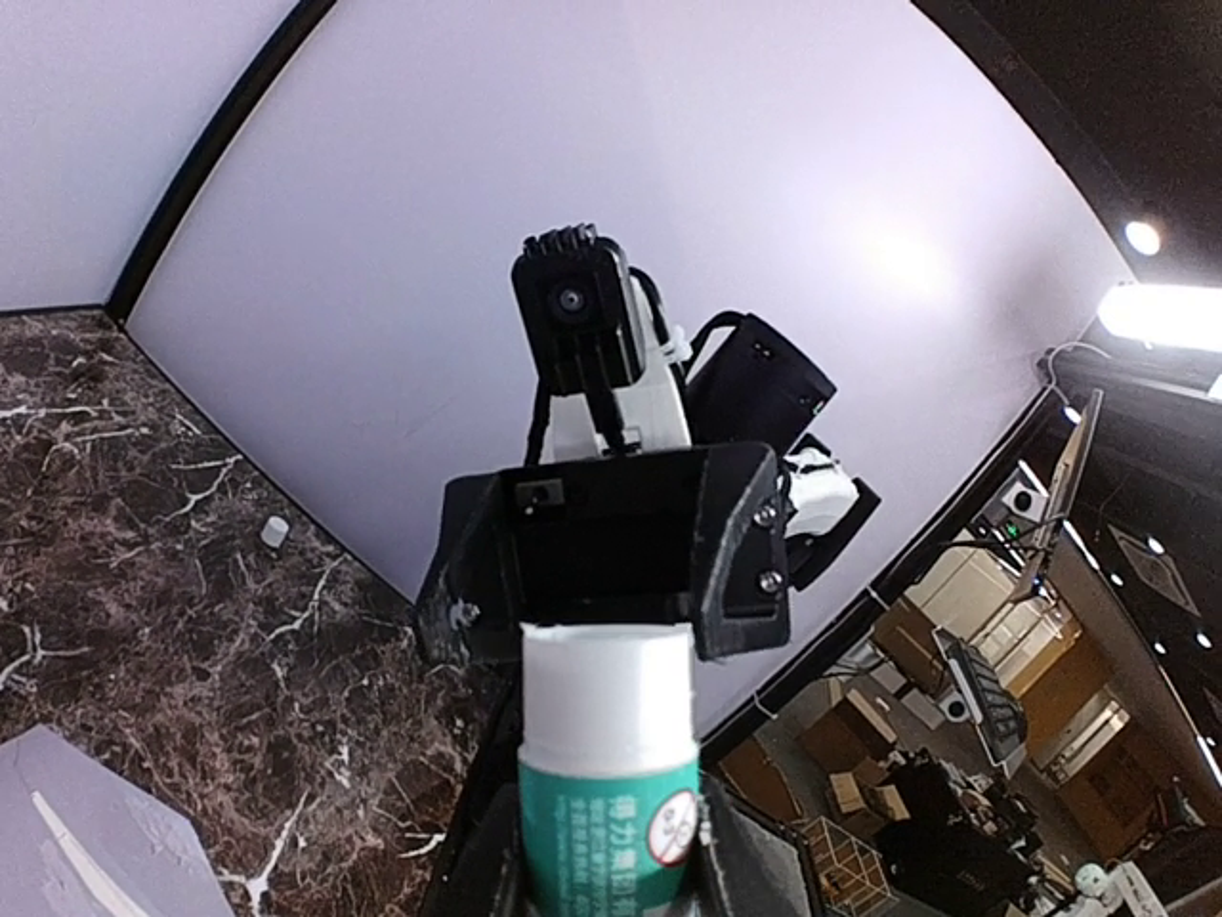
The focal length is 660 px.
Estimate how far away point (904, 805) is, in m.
2.892
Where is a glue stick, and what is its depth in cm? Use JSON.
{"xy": [608, 768], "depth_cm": 7.0}
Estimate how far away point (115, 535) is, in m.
0.462
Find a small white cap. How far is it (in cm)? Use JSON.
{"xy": [604, 686], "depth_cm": 7.2}
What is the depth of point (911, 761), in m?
3.134
